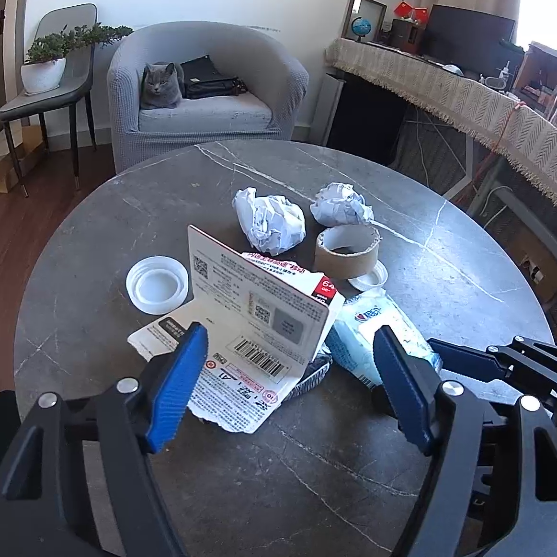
Question: To slide the grey cat toward the brown tape roll, which way should I push it, right or left, from the camera's view?
Answer: right

Question: In the camera image, which way does the gripper travel when it goes straight from the grey cat over to the small white cap at <375, 278>: right or left?
Answer: right

Question: Someone ordered these by distance from the lens, farthest first: the grey cat, then the brown tape roll. Is that wrong or correct?
Answer: correct

Question: If a depth image from this camera shows near things brighter, would the grey cat appear brighter than the brown tape roll?
Answer: no

Question: If the small white cap at <375, 278> were shoved to the right across the picture, would it head toward the edge or the middle?
Answer: the edge

